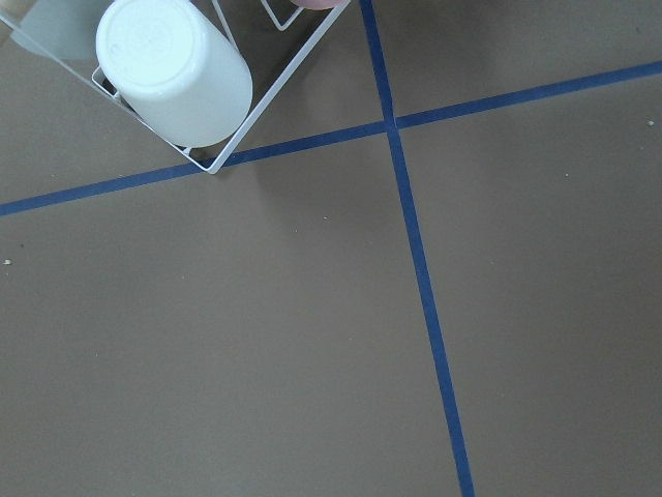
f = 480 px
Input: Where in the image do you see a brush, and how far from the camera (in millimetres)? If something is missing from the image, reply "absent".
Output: absent
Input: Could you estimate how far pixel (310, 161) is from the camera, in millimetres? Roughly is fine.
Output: Pixel (310, 161) lies at roughly 397 millimetres from the camera.
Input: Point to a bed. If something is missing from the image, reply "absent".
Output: absent
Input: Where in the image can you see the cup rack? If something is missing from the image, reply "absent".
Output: (278, 87)
